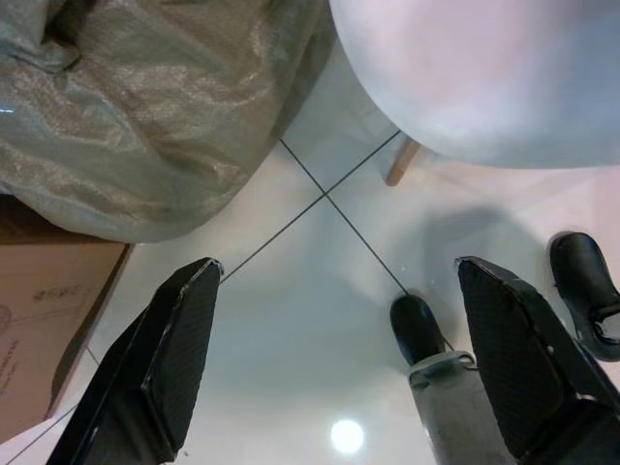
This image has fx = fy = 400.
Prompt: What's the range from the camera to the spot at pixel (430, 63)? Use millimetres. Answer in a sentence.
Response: The range from the camera to the spot at pixel (430, 63) is 267 mm.

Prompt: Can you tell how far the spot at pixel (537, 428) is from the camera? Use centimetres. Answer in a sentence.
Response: The spot at pixel (537, 428) is at a depth of 7.4 cm.

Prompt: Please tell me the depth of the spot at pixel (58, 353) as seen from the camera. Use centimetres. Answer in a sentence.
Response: The estimated depth of the spot at pixel (58, 353) from the camera is 76.2 cm.

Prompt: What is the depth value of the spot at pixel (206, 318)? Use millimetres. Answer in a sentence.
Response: The spot at pixel (206, 318) has a depth from the camera of 103 mm.

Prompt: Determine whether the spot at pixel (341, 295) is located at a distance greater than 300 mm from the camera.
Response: yes

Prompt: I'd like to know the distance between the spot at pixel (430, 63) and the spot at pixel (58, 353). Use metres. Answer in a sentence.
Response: The vector from the spot at pixel (430, 63) to the spot at pixel (58, 353) has a length of 0.836 m.

